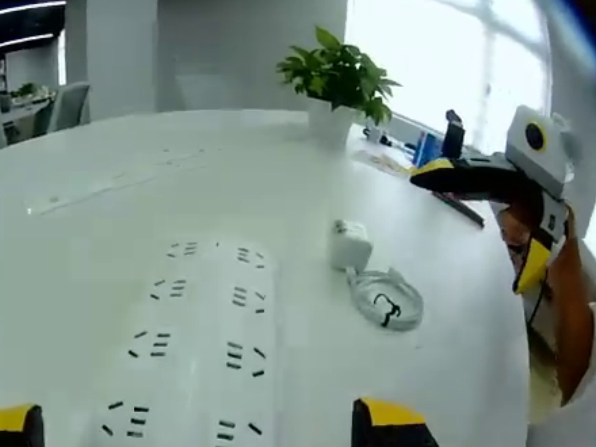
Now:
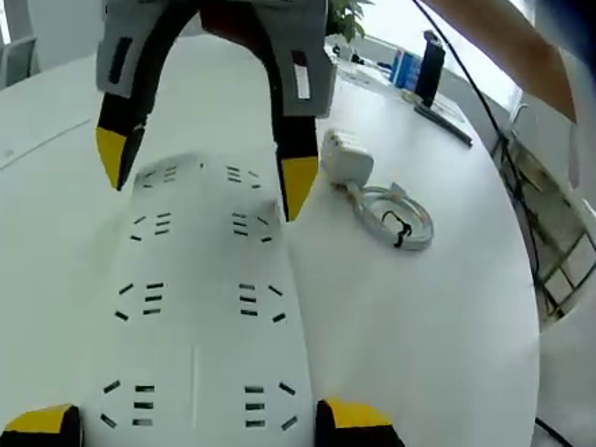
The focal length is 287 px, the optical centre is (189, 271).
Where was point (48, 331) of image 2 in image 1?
[69, 354]
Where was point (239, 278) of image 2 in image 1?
[230, 338]
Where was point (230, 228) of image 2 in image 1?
[231, 298]
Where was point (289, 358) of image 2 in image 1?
[261, 405]
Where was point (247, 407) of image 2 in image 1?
[218, 436]
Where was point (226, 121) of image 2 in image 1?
[250, 202]
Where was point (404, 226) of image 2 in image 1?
[393, 308]
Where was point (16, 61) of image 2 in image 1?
[69, 104]
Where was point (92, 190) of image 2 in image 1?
[126, 248]
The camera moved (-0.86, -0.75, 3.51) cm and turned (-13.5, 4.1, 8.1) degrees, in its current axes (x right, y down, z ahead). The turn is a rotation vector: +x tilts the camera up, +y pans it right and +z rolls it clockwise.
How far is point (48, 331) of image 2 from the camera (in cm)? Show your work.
In image 1: (69, 354)
Lens distortion: too large to triangulate
Estimated depth ≈ 14.3 cm
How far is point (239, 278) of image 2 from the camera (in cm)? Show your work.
In image 1: (230, 338)
Lens distortion: small
With the camera's turn undone = (230, 338) rotated by (13.5, -4.1, -8.1) degrees = (212, 264)
Shift in x = 212 - 239 = -27 px
Pixels from centre = 212 - 189 = 23 px
Depth = (focal length * move right - pixels from centre * move ahead) / shift = (287 * (-0.86) - 23 * 3.51) / (-27) = (-246.82 - 80.73) / (-27) = -327.55 / (-27) = 12.1 cm
